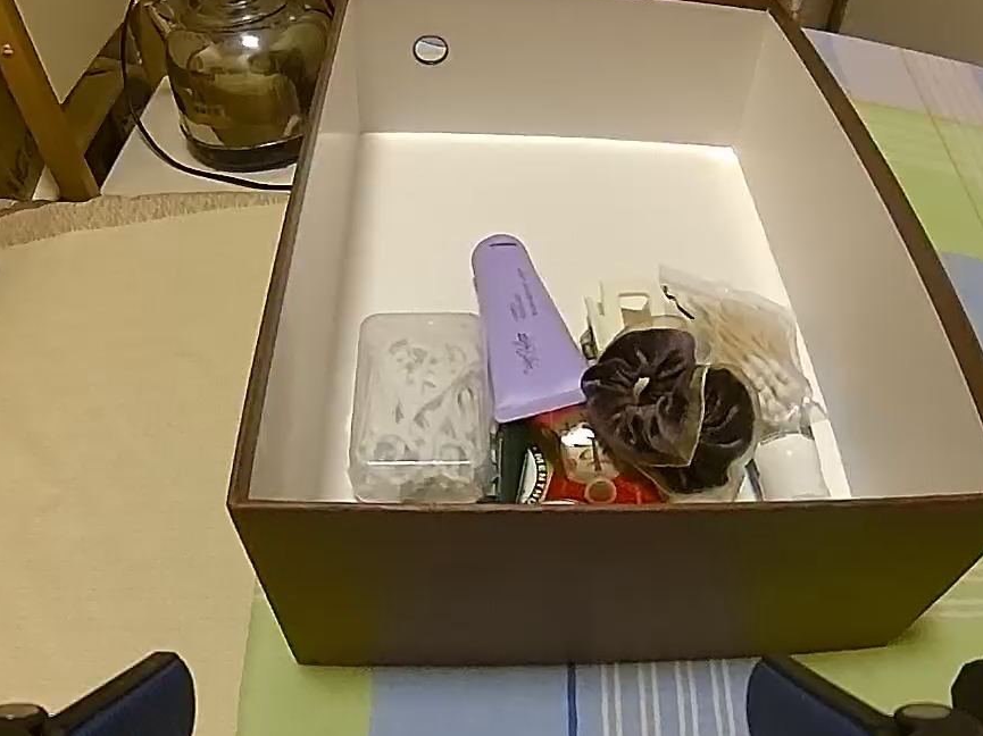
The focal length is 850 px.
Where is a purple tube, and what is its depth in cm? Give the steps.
Position in the image: (534, 359)
Edge pixels: (483, 331), (562, 320)
Size in the image = sqrt((562 - 483)^2 + (331 - 320)^2) = 80 px
True size: about 3.5 cm
Distance from the camera = focal length * true size / size in the image = 850 * 3.5 / 80 = 37.2 cm
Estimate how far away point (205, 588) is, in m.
0.620
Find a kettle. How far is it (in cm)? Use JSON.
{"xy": [244, 57], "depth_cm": 90.9}
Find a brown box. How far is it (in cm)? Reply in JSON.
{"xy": [623, 124], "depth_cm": 48.8}
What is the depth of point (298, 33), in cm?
92.6
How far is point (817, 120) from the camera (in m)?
0.375
